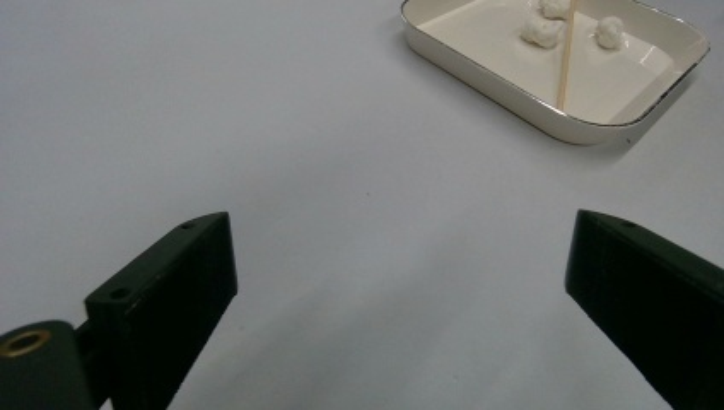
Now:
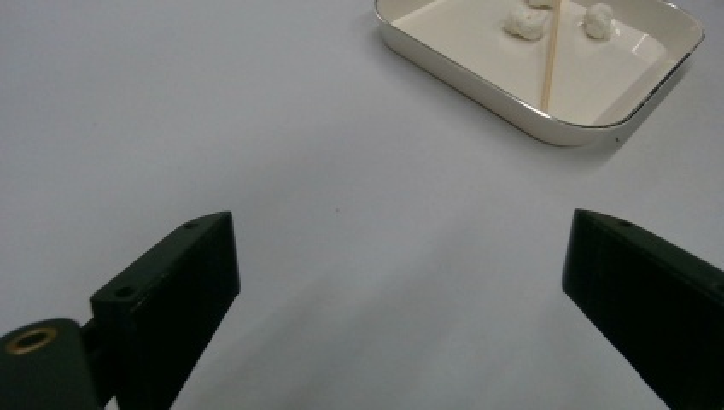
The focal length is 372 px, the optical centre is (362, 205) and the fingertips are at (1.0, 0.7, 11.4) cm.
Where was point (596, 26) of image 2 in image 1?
[608, 37]
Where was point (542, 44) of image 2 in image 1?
[557, 51]
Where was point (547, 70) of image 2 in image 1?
[562, 75]
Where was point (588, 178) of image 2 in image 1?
[600, 176]
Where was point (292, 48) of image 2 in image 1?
[321, 48]
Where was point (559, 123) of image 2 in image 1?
[575, 121]
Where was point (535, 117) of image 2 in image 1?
[552, 115]
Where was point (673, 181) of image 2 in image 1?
[681, 180]
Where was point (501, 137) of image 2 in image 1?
[519, 134]
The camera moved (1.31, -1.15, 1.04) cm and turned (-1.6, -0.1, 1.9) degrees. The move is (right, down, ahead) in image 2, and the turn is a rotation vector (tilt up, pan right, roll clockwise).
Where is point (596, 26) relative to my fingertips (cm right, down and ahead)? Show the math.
Same point in image 1: (608, 37)
Lens distortion: small
Corrected for the turn = (608, 37) rotated by (1.6, 0.1, -1.9) degrees = (606, 16)
Shift in x = 606 - 596 = 10 px
Pixels from centre = 606 - 362 = 244 px
Depth = (focal length × move right - pixels from centre × move ahead) / shift = (372 × 1.31 - 244 × 1.04) / 10 = (487.32 - 253.76) / 10 = 233.56 / 10 = 23.4 cm
Right of the camera ≈ 15.0 cm
Down from the camera ≈ -11.3 cm
Offset = (right, down, depth) - fingertips = (15.0, -11.3, 23.4) - (1.0, 0.7, 11.4) = (14.0, -12.0, 12.0) cm
Between the fingers? no
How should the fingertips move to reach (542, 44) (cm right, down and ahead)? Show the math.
Same point in image 1: (557, 51)
Lens distortion: small
Corrected for the turn = (557, 51) rotated by (1.6, 0.1, -1.9) degrees = (555, 32)
Shift in x = 555 - 542 = 13 px
Pixels from centre = 555 - 362 = 193 px
Depth = (focal length × move right - pixels from centre × move ahead) / shift = (372 × 1.31 - 193 × 1.04) / 13 = (487.32 - 200.72) / 13 = 286.6 / 13 = 22.0 cm
Right of the camera ≈ 10.8 cm
Down from the camera ≈ -9.6 cm
Offset = (right, down, depth) - fingertips = (10.8, -9.6, 22.0) - (1.0, 0.7, 11.4) = (9.8, -10.3, 10.6) cm
Between the fingers? no
